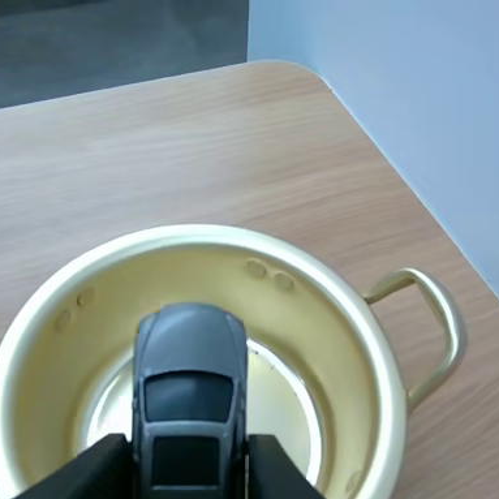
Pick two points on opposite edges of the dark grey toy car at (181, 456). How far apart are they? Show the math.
Physical size ~ 2.3 cm
Opposite edges: (135, 455), (244, 458)
Size in the image = sqrt((244 - 135)**2 + (458 - 455)**2) = 109 px
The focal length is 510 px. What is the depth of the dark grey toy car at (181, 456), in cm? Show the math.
Depth = focal length * physical size / size in the image = 510 * 2.3 / 109 = 10.8 cm
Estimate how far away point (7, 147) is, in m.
0.348
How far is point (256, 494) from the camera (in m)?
0.090
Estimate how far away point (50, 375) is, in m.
0.207
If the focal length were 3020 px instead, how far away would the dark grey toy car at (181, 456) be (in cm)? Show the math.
Depth = focal length * physical size / size in the image = 3020 * 2.3 / 109 = 63.7 cm
